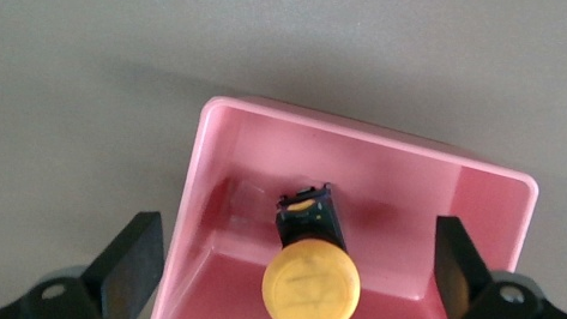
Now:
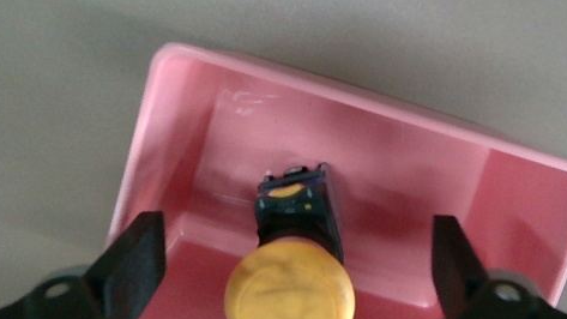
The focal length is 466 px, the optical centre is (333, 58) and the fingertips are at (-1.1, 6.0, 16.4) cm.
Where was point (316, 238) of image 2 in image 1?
[327, 239]
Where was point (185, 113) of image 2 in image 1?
[220, 149]
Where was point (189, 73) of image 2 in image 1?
[224, 118]
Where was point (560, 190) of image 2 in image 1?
[513, 195]
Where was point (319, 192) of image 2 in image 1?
[327, 205]
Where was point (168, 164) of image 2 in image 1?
[207, 190]
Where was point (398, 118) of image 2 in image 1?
[386, 145]
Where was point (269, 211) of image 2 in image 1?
[288, 222]
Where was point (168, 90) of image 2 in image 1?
[211, 133]
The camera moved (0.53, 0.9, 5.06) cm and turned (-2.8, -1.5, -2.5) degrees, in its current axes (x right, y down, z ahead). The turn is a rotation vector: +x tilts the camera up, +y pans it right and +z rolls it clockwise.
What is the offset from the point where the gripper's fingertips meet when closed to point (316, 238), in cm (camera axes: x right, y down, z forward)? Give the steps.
In image 1: (327, 239)
Lens distortion: small
Corrected for the turn = (327, 239) rotated by (2.8, 1.5, 2.5) degrees = (332, 213)
Parallax in y = 213 - 238 = -25 px
Pixels from centre = 213 - 58 = 155 px
Depth = (focal length * move down - pixels from centre * move ahead) / parallax = (466 * 0.9 - 155 * 5.06) / (-25) = (419.4 - 784.3) / (-25) = -364.9 / (-25) = 14.6 cm
Right of the camera = (x - centre x) * depth / focal length = (316 - 333) * 14.6 / 466 = -0.5 cm
Down from the camera = (y - centre y) * depth / focal length = (238 - 58) * 14.6 / 466 = 5.6 cm
From the fingertips = (right, down, depth) - fingertips = (-0.5, 5.6, 14.6) - (-1.1, 6.0, 16.4) = (0.6, -0.4, -1.8) cm
Between the fingers? yes
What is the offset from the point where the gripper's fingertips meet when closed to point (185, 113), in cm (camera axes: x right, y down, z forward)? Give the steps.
In image 1: (220, 149)
Lens distortion: small
Corrected for the turn = (220, 149) rotated by (2.8, 1.5, 2.5) degrees = (230, 120)
Parallax in x = 230 - 185 = 45 px
Pixels from centre = 230 - 333 = -103 px
Depth = (focal length * move right - pixels from centre * move ahead) / parallax = (466 * 0.53 - (-103) * 5.06) / 45 = (246.98 - (-521.18)) / 45 = 768.16 / 45 = 17.1 cm
Right of the camera = (x - centre x) * depth / focal length = (185 - 333) * 17.1 / 466 = -5.4 cm
Down from the camera = (y - centre y) * depth / focal length = (113 - 58) * 17.1 / 466 = 2.0 cm
From the fingertips = (right, down, depth) - fingertips = (-5.4, 2.0, 17.1) - (-1.1, 6.0, 16.4) = (-4.3, -4.0, 0.7) cm
Between the fingers? no
